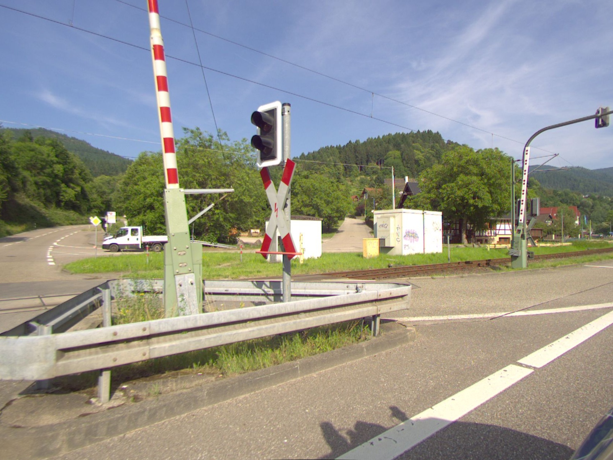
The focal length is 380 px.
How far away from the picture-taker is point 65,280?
13.0m

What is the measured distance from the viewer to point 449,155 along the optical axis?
5075 centimetres

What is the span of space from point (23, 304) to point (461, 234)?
5561cm

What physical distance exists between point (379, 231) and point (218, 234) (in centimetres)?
2764

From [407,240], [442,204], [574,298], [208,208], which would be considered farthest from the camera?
[442,204]

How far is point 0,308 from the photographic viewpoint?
7.21 metres

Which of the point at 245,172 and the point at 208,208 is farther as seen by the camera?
the point at 245,172

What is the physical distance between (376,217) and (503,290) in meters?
17.1

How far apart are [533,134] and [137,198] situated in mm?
47458

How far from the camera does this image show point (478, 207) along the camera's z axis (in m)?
46.9

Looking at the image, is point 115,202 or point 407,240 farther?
point 115,202

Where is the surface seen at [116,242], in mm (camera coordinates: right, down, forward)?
(-16268, 1039, 32879)

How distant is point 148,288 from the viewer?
5.88 meters

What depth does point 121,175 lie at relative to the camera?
60.2 metres

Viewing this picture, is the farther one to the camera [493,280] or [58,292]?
[493,280]

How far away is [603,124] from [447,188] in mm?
31188

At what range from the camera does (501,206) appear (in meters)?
43.0

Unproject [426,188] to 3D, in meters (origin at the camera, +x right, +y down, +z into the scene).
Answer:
(15.30, -5.03, 47.99)

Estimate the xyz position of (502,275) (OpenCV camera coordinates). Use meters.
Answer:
(6.57, 1.46, 12.67)

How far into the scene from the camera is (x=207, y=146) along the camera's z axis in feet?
131

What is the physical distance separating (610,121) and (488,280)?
8676mm

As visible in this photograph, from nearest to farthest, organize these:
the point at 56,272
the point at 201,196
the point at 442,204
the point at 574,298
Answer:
the point at 574,298 < the point at 56,272 < the point at 201,196 < the point at 442,204

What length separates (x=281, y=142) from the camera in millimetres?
4812
